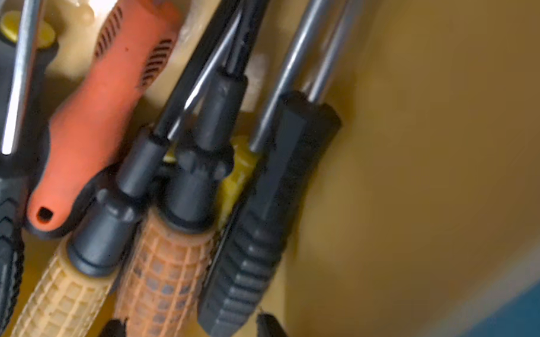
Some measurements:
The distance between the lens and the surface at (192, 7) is 11.0 centimeters.
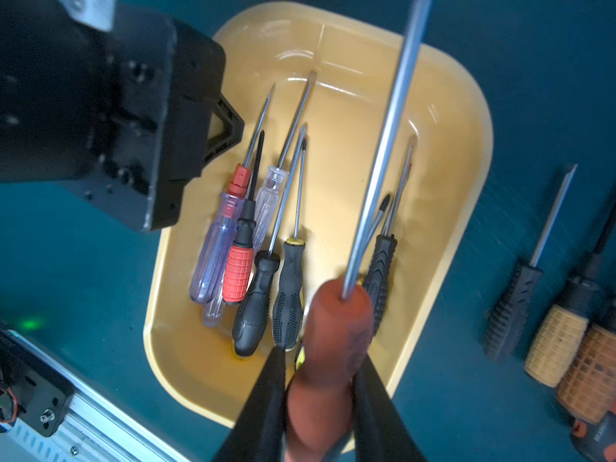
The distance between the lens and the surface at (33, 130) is 7.1 centimeters.
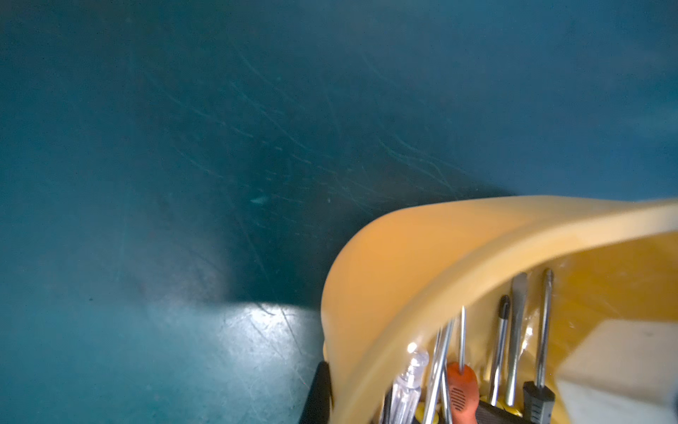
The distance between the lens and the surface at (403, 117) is 9.4 centimeters.
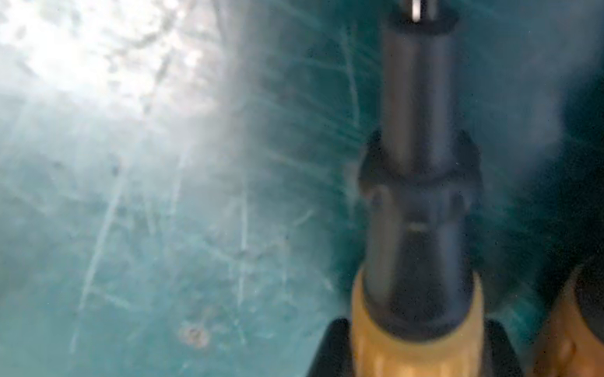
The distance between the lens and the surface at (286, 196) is 8.2 centimeters.
